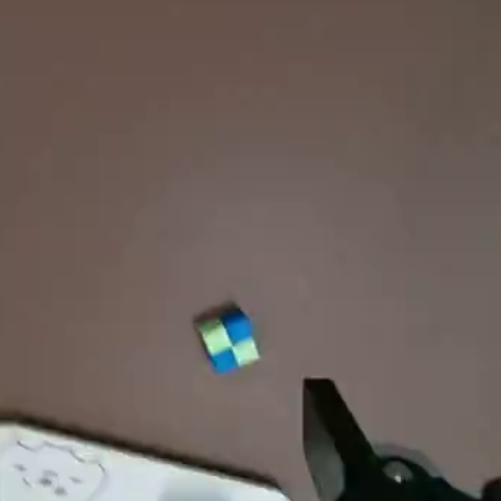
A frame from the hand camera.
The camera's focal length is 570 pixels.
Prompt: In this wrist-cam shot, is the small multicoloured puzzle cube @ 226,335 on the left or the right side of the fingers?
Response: right

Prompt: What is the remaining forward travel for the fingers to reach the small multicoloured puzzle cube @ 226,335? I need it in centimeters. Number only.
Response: 31.8

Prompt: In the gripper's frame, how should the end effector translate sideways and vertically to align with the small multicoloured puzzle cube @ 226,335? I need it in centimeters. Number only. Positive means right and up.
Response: 5.4, -11.1

